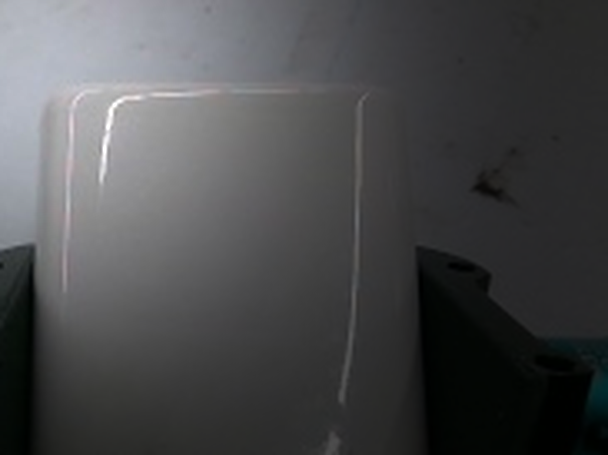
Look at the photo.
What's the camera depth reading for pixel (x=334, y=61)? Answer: 16.9 centimeters
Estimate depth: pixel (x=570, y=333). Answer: 15.3 centimeters
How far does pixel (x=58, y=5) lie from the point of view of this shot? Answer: 16.9 centimeters
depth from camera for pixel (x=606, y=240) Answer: 16.0 centimeters
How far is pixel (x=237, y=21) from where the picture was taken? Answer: 17.1 centimeters
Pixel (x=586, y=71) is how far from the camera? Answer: 17.3 centimeters
